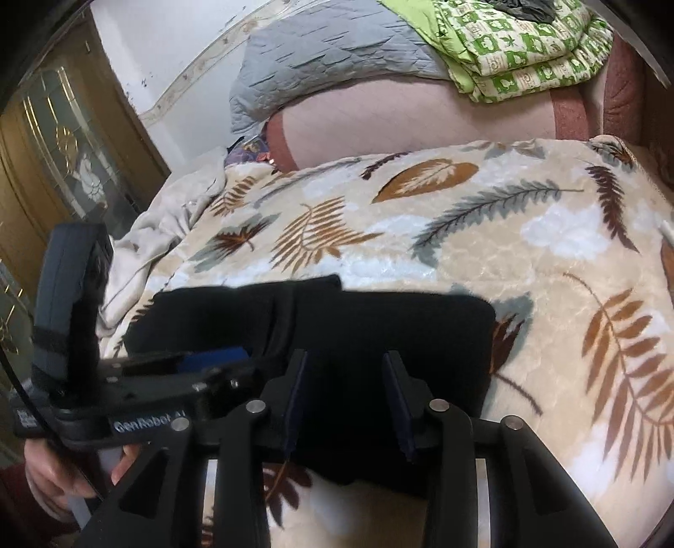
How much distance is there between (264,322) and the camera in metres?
0.219

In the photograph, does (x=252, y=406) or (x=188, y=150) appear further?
(x=188, y=150)

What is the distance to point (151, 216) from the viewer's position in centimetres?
61.7

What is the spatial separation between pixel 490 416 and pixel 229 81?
3.991 feet

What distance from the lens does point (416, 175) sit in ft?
1.169

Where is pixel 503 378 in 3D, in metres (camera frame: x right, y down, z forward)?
(0.106, 0.058, 0.141)

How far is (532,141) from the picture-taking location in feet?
1.090

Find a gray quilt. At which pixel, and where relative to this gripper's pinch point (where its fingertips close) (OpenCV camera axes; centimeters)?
[328,71], offset (-3.5, -51.5, 28.7)

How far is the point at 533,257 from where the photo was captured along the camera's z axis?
18.4cm

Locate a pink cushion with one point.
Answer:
[421, 122]

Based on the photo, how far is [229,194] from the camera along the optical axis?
574 mm

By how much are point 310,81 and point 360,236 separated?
1.505 feet

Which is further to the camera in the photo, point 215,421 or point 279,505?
point 279,505

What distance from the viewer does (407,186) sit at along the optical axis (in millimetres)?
340

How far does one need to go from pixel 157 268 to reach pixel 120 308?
11.9 centimetres

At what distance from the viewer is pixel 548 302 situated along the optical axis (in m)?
0.155

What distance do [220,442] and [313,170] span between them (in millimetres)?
558

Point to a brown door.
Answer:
(55, 138)

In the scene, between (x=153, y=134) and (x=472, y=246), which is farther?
(x=153, y=134)

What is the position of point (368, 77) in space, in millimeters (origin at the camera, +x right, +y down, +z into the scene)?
(54, -463, 423)
